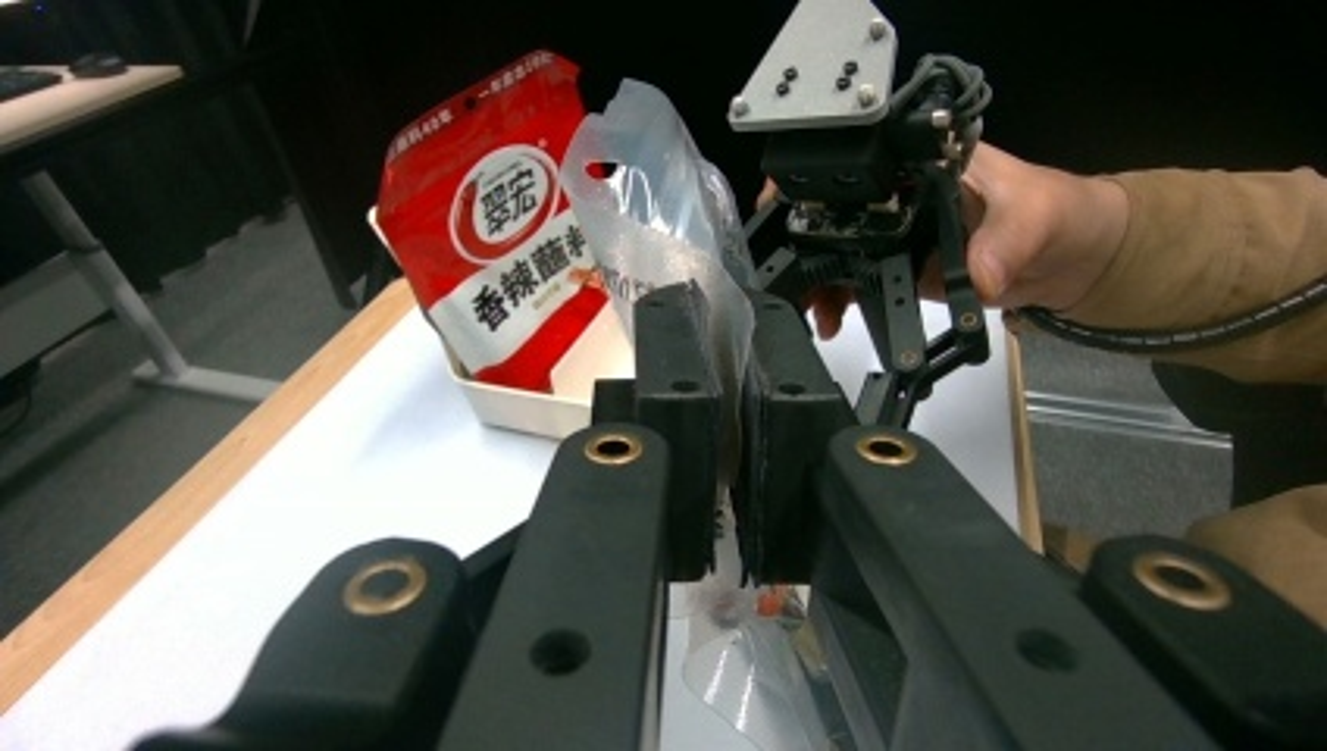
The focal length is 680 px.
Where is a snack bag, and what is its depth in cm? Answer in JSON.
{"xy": [477, 220], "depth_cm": 40.7}
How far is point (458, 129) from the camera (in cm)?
37.3
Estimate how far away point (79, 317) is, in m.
1.552
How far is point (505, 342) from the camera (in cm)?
44.5
